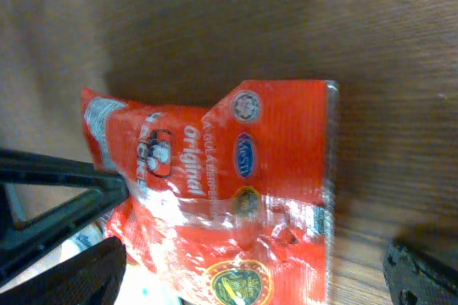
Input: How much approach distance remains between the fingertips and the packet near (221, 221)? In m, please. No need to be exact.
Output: 0.01m
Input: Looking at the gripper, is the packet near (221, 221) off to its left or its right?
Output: left
